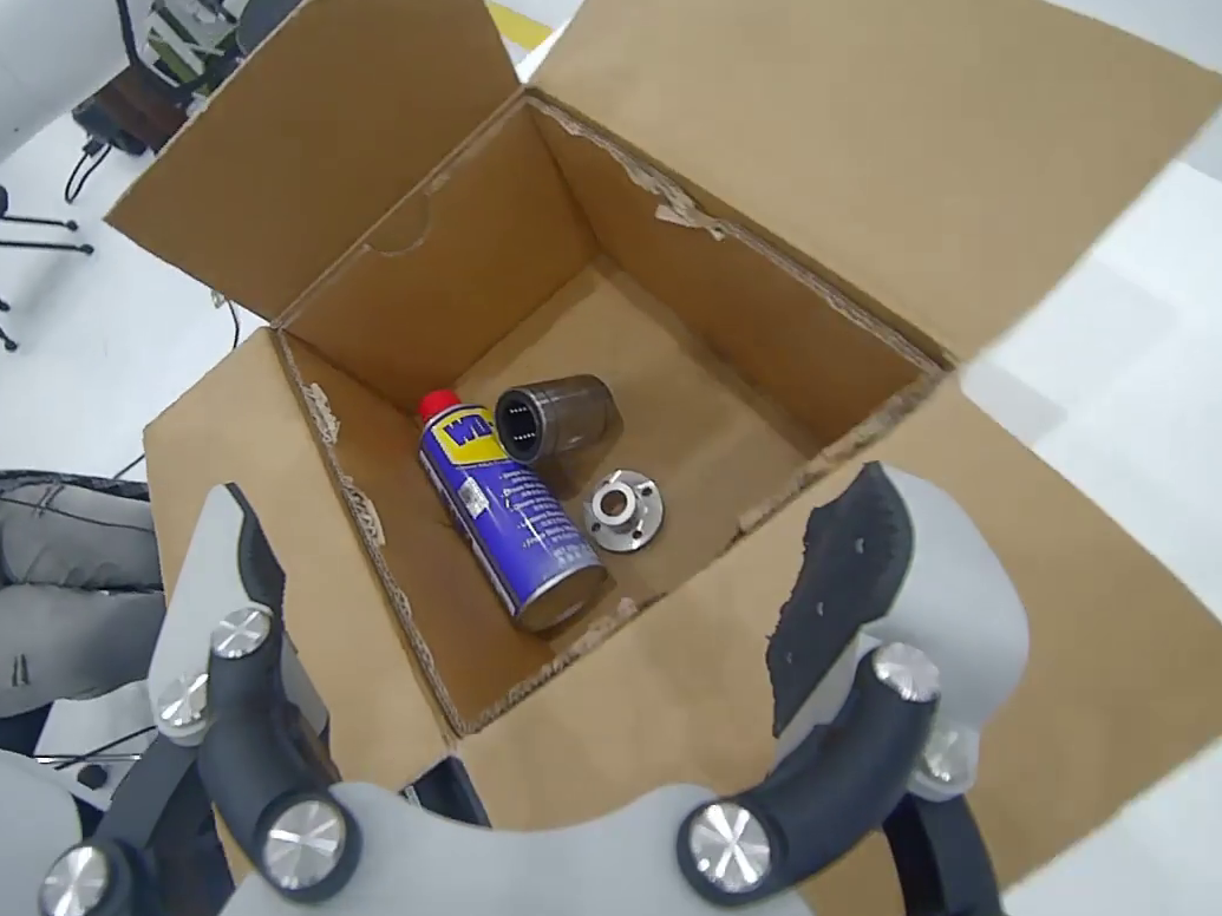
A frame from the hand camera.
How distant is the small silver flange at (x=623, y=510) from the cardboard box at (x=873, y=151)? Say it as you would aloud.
two hundred forty-two millimetres
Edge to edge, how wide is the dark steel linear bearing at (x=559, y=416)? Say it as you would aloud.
forty-eight millimetres
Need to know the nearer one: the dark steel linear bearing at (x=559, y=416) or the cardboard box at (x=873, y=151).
the cardboard box
